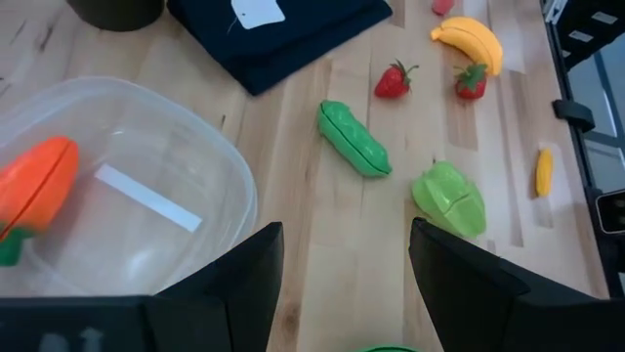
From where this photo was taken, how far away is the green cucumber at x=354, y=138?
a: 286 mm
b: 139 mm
a
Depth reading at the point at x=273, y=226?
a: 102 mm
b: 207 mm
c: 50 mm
a
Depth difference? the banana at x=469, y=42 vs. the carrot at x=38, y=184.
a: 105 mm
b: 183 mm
b
